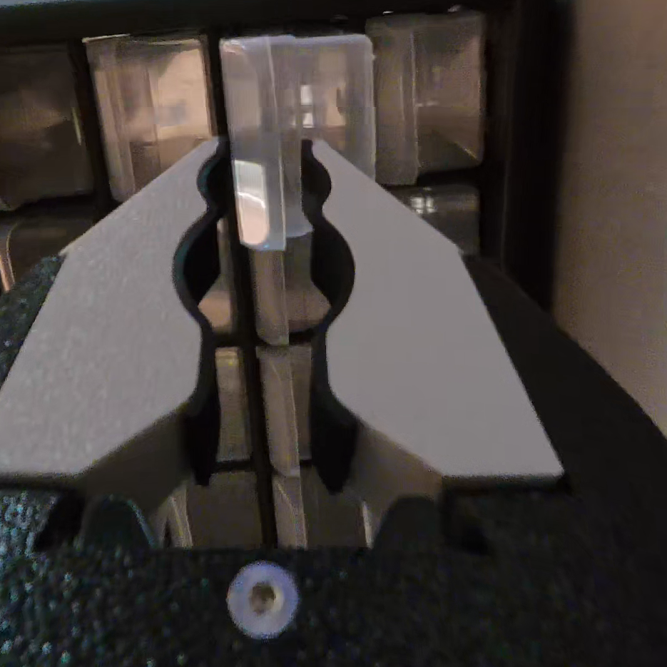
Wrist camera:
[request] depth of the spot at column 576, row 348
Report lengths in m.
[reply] Estimated at 0.087 meters.
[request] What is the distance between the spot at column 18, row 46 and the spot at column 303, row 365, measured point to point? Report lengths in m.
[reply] Best guess: 0.152 meters.
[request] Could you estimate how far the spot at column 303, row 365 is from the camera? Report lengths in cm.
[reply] Roughly 23.1 centimeters from the viewpoint.
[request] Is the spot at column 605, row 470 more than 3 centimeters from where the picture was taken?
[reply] Yes.
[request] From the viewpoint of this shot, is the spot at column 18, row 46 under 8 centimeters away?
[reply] No.
